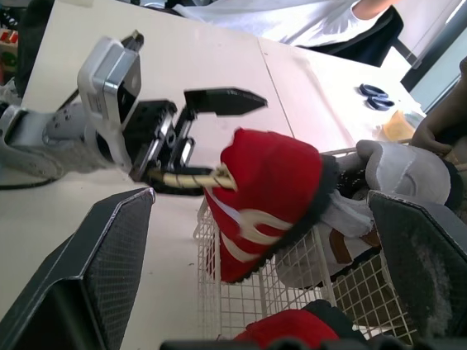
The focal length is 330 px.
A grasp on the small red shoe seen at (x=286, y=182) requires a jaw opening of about 65 millimetres.
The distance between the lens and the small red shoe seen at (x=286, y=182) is 182 millimetres.
